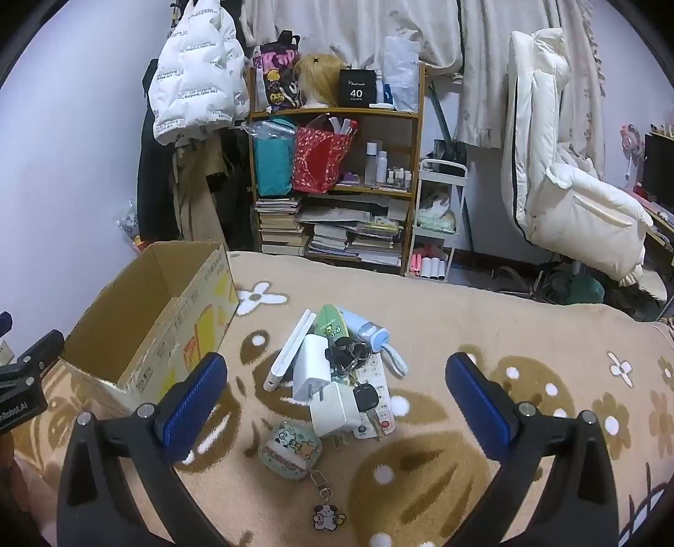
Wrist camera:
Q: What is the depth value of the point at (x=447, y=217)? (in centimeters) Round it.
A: ~99 centimeters.
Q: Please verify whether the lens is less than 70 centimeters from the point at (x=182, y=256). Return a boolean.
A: True
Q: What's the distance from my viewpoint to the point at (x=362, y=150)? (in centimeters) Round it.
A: ~108 centimeters.
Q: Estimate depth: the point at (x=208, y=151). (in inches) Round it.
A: ~36 inches.
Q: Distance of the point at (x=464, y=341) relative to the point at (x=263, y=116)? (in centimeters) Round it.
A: ~103 centimeters.
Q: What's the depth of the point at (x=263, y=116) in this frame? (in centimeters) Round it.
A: ~87 centimeters.
